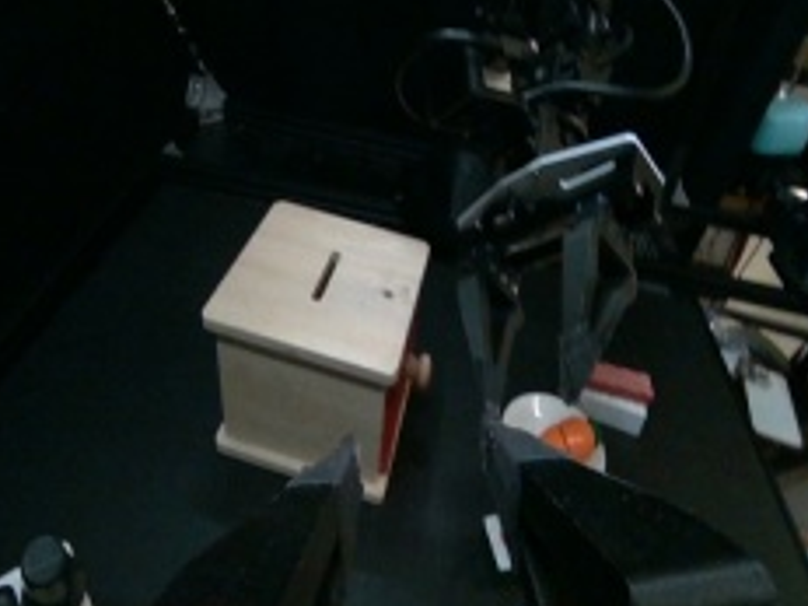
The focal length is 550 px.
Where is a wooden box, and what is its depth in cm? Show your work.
Pixel: (313, 324)
Edges: (205, 319), (405, 370)
Size in the image = √((405 - 205)² + (370 - 319)²) = 206 px
Real size ≈ 14.6 cm
Depth = focal length · real size / size in the image = 550 · 14.6 / 206 = 39.0 cm
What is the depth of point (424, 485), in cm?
47.4
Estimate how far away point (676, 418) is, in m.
0.57
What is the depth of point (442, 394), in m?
0.54
